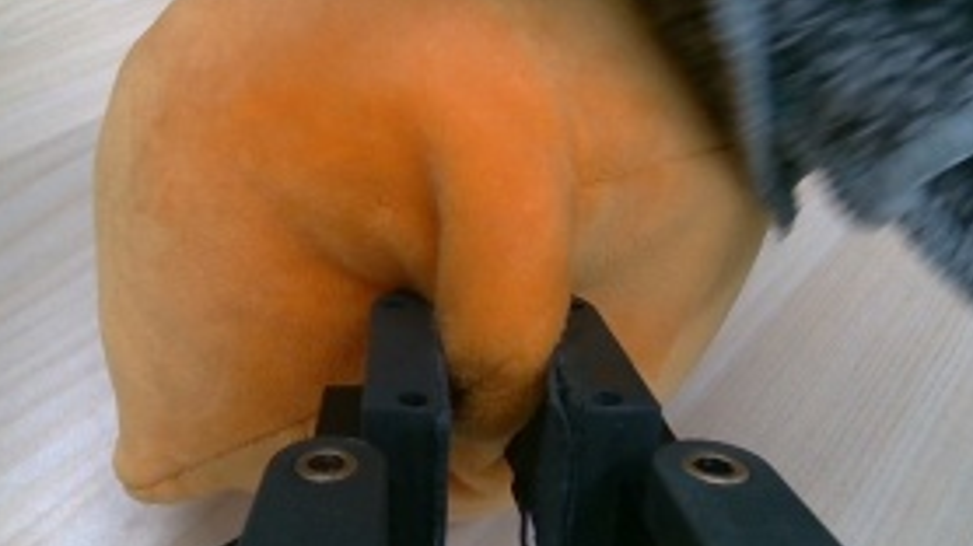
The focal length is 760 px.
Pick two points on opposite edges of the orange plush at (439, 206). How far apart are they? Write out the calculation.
Physical span ≈ 9.8 cm
Edge pixels: (99, 206), (757, 206)
Span in the image = 757 - 99 = 658 px
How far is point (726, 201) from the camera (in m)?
0.105
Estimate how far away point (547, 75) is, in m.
0.087
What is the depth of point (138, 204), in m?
0.108
